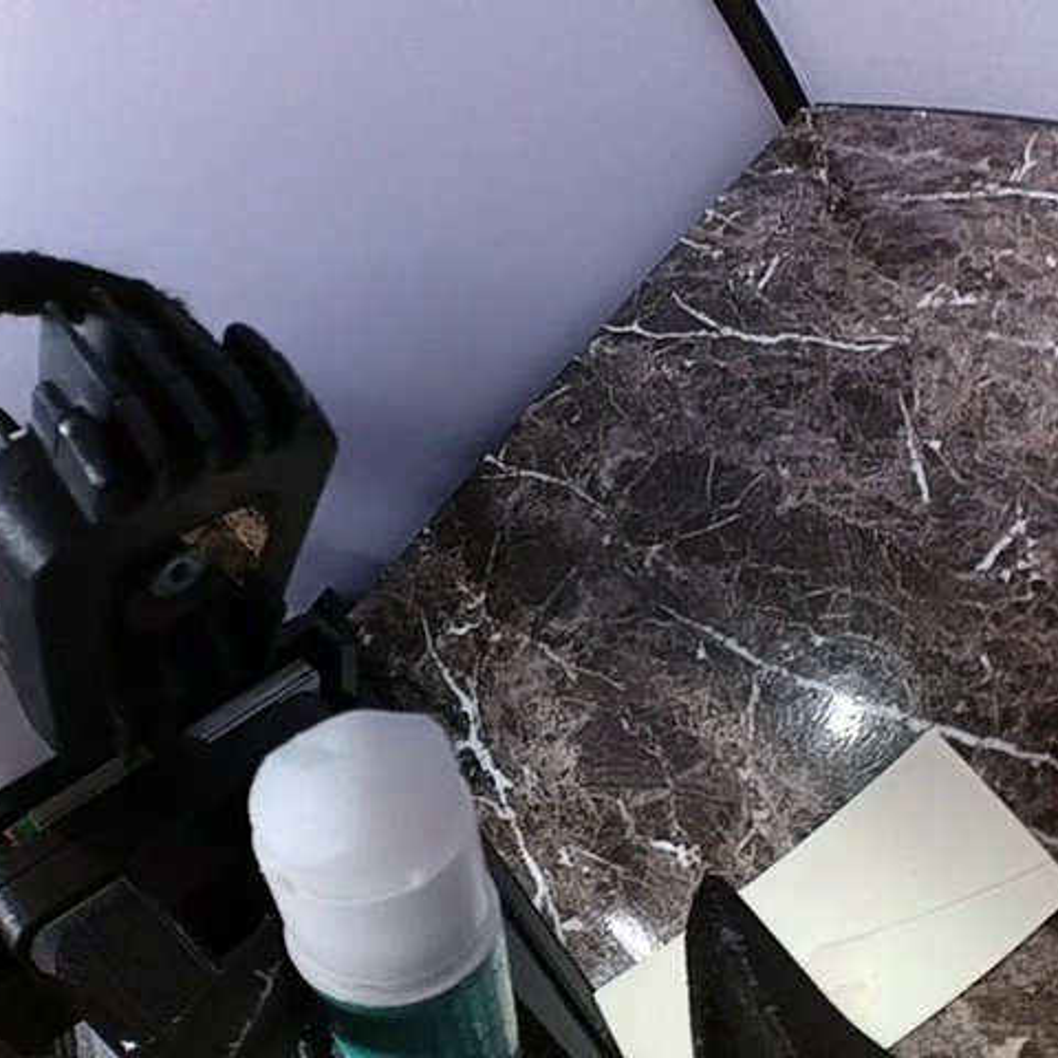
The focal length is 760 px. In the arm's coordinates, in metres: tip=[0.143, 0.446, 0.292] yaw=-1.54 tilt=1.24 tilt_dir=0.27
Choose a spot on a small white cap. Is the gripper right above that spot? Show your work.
Small white cap: pixel (369, 858)
Going straight down, the gripper lands at: (870, 990)
Error right in the picture ~ 0.014 m, ignoring height (the point only appears left of the landing spot because of the viewpoint)
Error up in the picture ~ -0.004 m
Picture right, in the arm's axes = (cos(yaw), sin(yaw)) = (cos(-1.54), sin(-1.54)) = (0.031, -1.000)
Picture up, in the arm's axes = (-sin(yaw), cos(yaw)) = (1.000, 0.031)
Move = error right * picture right + error up * picture up = 0.014 * (0.031, -1.000) + (-0.004) * (1.000, 0.031) = (-0.004, -0.014) m
Goal = tip + move = (0.143, 0.446) + (-0.004, -0.014) = (0.139, 0.432) m
Length of the move = sqrt((-0.004)**2 + (-0.014)**2) = 0.015 m
Lined up (within 0.02 m)? 0.015 < 0.02, so yes
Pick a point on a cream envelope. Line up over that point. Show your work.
Cream envelope: pixel (922, 882)
Going straight down, the gripper lands at: (870, 990)
Error right in the picture ~ 0.032 m
Error up in the picture ~ 0.043 m
Picture right, in the arm's axes = (cos(yaw), sin(yaw)) = (cos(-1.54), sin(-1.54)) = (0.031, -1.000)
Picture up, in the arm's axes = (-sin(yaw), cos(yaw)) = (1.000, 0.031)
Move = error right * picture right + error up * picture up = 0.032 * (0.031, -1.000) + 0.043 * (1.000, 0.031) = (0.044, -0.031) m
Goal = tip + move = (0.143, 0.446) + (0.044, -0.031) = (0.187, 0.415) m
Length of the move = sqrt(0.044**2 + (-0.031)**2) = 0.054 m
Lined up already (within 0.02 m)? 0.054 >= 0.02, so no
